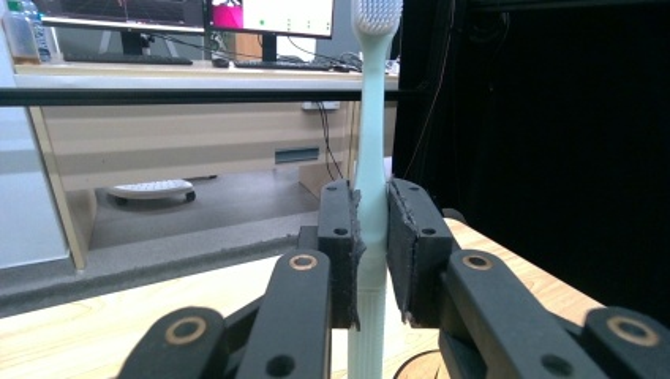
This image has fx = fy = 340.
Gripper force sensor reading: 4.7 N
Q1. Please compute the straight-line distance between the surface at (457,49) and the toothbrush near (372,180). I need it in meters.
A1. 1.46

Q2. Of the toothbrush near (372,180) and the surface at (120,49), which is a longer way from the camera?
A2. surface at (120,49)

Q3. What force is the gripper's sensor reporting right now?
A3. 4.7 N

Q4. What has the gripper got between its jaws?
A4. A toothbrush

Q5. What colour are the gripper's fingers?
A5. The gripper's fingers are black.

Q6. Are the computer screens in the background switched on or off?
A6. The screens are switched on.

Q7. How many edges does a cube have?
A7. Twelve

